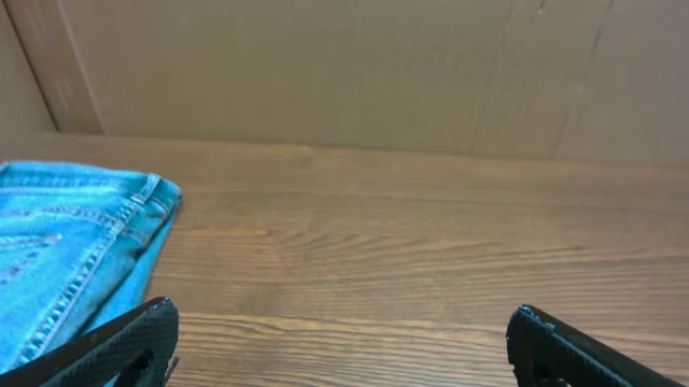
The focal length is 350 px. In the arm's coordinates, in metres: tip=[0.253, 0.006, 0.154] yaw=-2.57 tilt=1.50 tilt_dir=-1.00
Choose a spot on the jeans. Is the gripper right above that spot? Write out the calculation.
Jeans: pixel (87, 215)
Spot straight below the gripper: below the picture
Gap right in the picture ≈ -0.232 m
Gap up in the picture ≈ 0.199 m
Picture right, in the arm's axes = (cos(yaw), sin(yaw)) = (cos(-2.57), sin(-2.57)) = (-0.841, -0.541)
Picture up, in the arm's axes = (-sin(yaw), cos(yaw)) = (0.541, -0.841)
Move = gap right × picture right + gap up × picture up = -0.232 × (-0.841, -0.541) + 0.199 × (0.541, -0.841) = (0.303, -0.042) m
Target = tip + move = (0.253, 0.006) + (0.303, -0.042) = (0.556, -0.036) m
Distance to move = √(0.303² + (-0.042)²) = 0.306 m
Lined up (within 0.02 m)? 0.306 ≥ 0.02, so no
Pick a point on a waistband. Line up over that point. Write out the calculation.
Waistband: pixel (25, 175)
Spot straight below the gripper: below the picture
Gap right in the picture ≈ -0.332 m
Gap up in the picture ≈ 0.258 m
Picture right, in the arm's axes = (cos(yaw), sin(yaw)) = (cos(-2.57), sin(-2.57)) = (-0.841, -0.541)
Picture up, in the arm's axes = (-sin(yaw), cos(yaw)) = (0.541, -0.841)
Move = gap right × picture right + gap up × picture up = -0.332 × (-0.841, -0.541) + 0.258 × (0.541, -0.841) = (0.419, -0.037) m
Target = tip + move = (0.253, 0.006) + (0.419, -0.037) = (0.672, -0.031) m
Distance to move = √(0.419² + (-0.037)²) = 0.421 m
Lined up already (within 0.02 m)? 0.421 ≥ 0.02, so no
